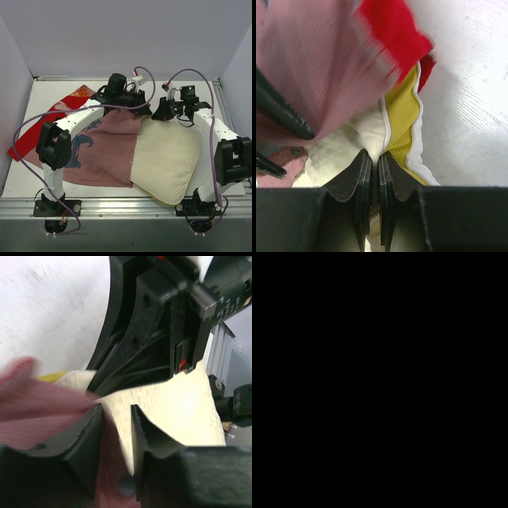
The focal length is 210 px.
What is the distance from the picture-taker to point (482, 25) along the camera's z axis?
25.0 centimetres

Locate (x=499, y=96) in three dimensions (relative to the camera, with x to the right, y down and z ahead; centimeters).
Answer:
(13.5, -3.4, 24.0)

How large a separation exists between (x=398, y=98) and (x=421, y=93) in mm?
137

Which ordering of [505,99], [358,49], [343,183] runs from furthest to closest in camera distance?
[505,99]
[358,49]
[343,183]

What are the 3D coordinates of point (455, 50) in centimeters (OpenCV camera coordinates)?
(9.3, -9.5, 26.3)

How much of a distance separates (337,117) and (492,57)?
0.204 m

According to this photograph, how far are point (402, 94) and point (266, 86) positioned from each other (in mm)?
92

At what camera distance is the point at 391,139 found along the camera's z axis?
14.3 cm

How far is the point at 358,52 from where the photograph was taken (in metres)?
0.135

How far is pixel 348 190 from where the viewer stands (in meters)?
0.075

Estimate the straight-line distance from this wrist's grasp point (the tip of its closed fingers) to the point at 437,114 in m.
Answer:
0.149

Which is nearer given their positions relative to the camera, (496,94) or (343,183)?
(343,183)

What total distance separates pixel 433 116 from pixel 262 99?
217 mm

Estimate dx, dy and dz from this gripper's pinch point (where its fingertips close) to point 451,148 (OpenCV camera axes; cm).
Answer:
(9.4, 0.9, 11.3)

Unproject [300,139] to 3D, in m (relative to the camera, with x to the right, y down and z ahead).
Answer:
(-0.050, 0.008, 0.124)

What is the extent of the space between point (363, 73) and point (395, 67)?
0.83 inches

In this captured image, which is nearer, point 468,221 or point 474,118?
point 468,221

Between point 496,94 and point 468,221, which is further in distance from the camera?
point 496,94

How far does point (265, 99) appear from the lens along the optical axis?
9.5 cm

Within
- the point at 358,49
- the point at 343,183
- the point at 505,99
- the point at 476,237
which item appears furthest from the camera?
the point at 505,99

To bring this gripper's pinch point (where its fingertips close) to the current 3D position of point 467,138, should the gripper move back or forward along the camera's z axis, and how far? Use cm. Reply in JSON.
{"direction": "forward", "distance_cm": 10.4}

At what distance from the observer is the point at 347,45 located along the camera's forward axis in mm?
134

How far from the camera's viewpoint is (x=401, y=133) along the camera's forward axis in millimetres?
149

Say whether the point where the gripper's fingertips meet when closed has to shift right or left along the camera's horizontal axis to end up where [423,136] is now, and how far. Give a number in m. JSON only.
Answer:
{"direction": "right", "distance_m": 0.063}

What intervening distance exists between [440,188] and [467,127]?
0.786 ft

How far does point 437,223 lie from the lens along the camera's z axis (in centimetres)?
3.0

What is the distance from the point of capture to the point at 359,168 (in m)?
0.102
